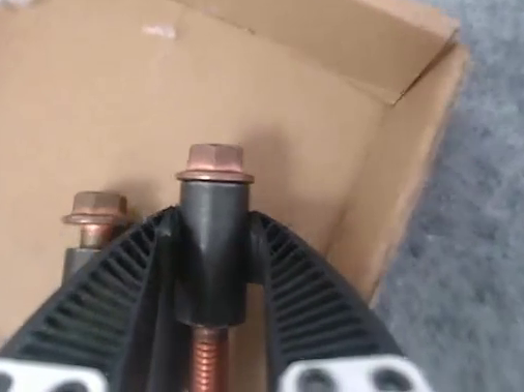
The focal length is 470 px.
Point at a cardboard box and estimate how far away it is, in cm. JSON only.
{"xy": [296, 61], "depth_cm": 15.4}
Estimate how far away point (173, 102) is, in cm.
15.2
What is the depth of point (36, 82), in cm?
15.8
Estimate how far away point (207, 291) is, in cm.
11.4
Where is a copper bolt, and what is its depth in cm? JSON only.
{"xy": [98, 211], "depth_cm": 13.0}
